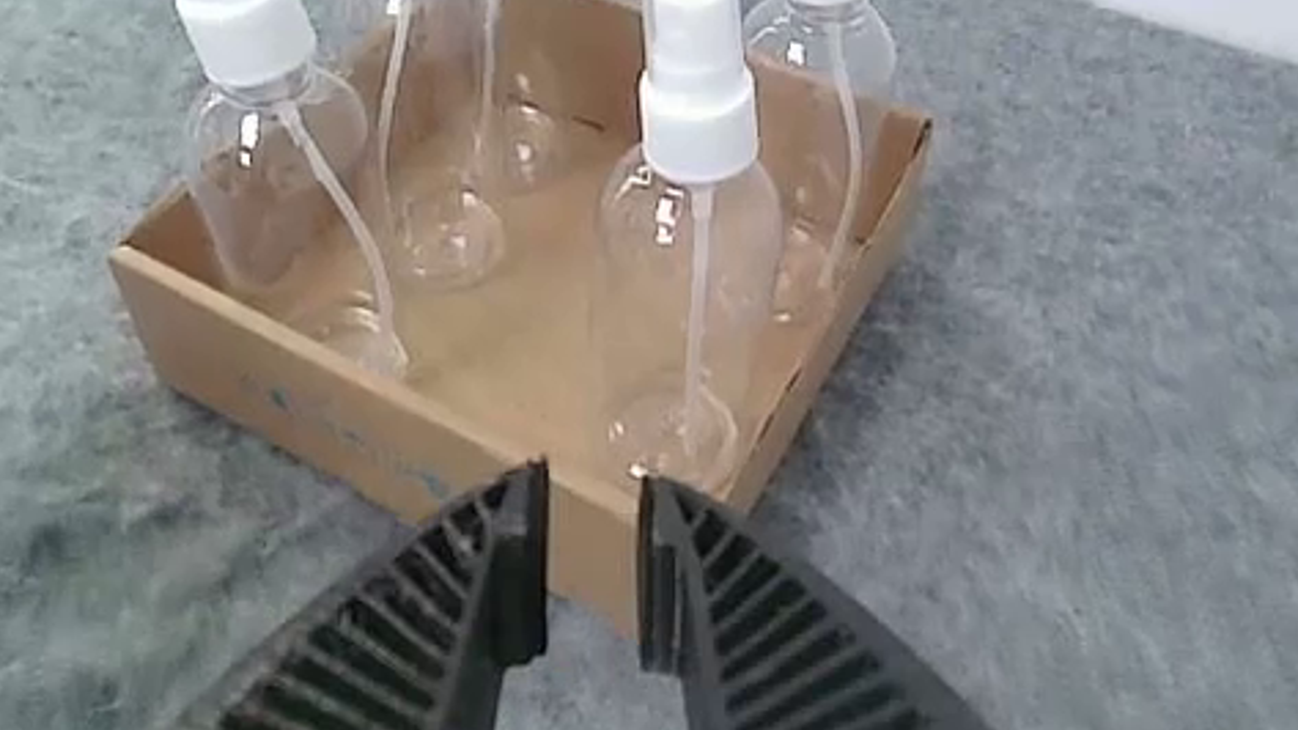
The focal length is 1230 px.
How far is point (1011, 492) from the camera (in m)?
0.330
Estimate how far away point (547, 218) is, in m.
0.380
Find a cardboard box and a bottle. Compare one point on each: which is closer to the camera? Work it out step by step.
Cardboard box: at (498, 399), depth ≈ 33.3 cm
Bottle: at (278, 124), depth ≈ 25.8 cm
Depths: 25.8 < 33.3
Closer: bottle
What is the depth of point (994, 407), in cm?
34.9
